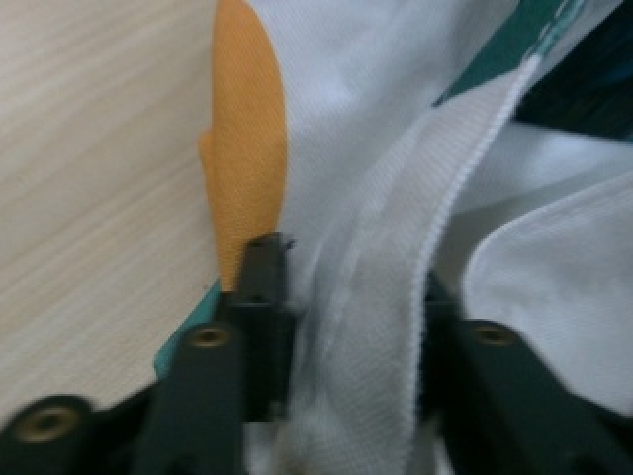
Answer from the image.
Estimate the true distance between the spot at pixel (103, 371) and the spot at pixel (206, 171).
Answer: 7.1 cm
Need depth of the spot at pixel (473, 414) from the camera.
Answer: 6.1 cm
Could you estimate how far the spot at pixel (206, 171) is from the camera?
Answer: 14.7 cm
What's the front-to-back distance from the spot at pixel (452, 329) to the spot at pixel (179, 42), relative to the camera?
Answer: 10.3 cm
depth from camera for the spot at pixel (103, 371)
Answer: 12.1 cm
